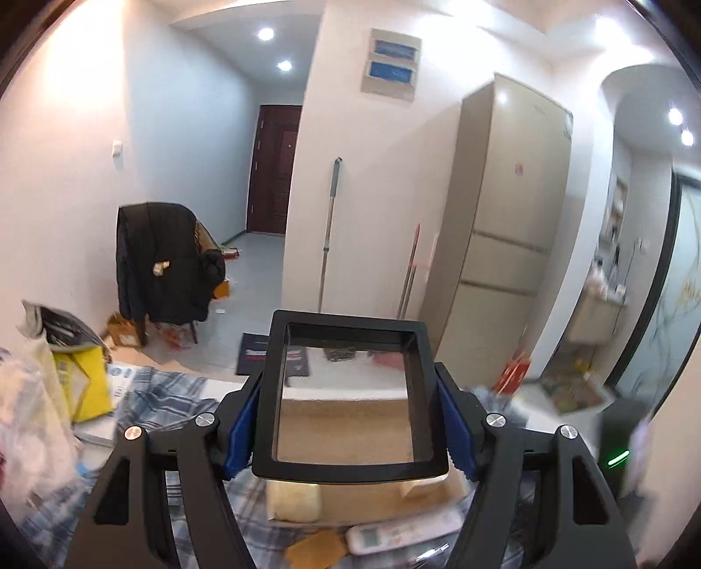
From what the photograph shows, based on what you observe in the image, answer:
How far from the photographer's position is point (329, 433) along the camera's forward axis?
9.0 cm

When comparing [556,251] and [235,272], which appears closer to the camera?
[556,251]

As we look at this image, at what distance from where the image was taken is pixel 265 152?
3622mm

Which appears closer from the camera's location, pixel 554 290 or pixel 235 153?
pixel 554 290

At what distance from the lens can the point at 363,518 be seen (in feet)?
0.80

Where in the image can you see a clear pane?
[346,393]

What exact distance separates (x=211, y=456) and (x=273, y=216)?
436.2 cm

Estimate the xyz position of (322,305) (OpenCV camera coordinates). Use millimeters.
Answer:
(-186, 67, 1790)

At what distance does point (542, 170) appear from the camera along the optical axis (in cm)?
94.8

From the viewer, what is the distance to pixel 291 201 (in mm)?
1521

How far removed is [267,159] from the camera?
3673 millimetres

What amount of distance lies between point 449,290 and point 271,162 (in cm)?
356.5

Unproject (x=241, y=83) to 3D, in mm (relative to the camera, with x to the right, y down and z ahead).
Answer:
(-1432, -2790, 2495)

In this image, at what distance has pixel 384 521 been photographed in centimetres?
22.9

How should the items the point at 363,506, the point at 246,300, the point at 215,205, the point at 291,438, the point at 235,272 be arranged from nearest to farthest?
the point at 291,438
the point at 363,506
the point at 246,300
the point at 235,272
the point at 215,205

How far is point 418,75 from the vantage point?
1.18m

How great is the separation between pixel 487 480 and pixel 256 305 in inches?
87.56

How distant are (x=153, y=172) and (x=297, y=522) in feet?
7.87
